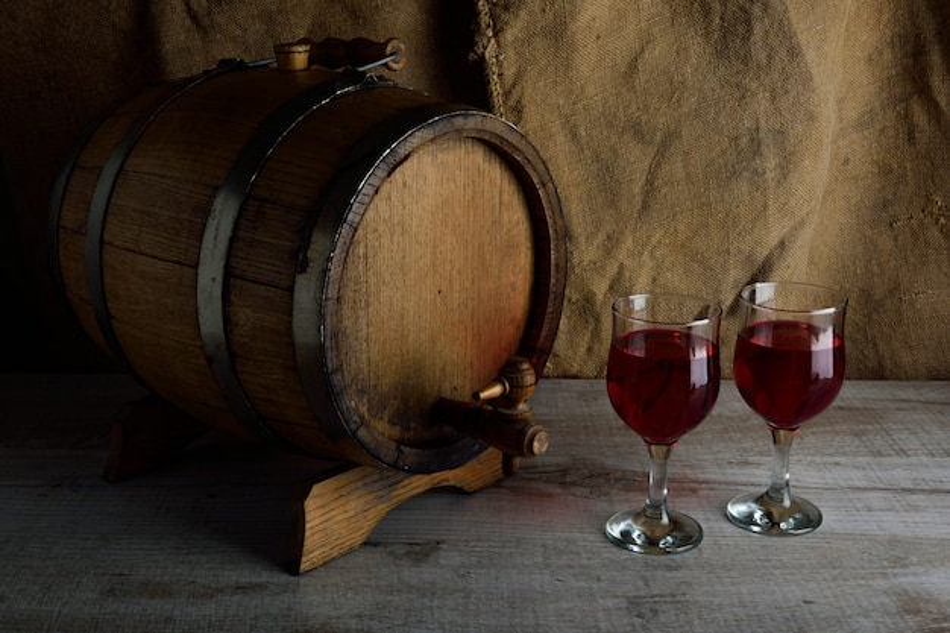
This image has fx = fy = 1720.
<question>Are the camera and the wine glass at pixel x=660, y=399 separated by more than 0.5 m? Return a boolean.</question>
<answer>True</answer>
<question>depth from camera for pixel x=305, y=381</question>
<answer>1.049 m</answer>
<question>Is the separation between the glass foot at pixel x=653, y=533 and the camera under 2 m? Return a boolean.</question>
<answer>True</answer>
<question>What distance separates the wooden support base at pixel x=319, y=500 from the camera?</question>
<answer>1.109 m</answer>
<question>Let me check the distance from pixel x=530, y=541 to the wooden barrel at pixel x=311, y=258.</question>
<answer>0.253 m</answer>
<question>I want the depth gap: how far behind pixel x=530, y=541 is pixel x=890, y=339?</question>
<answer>0.295 m</answer>
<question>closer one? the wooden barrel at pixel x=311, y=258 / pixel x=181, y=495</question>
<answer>The wooden barrel at pixel x=311, y=258</answer>
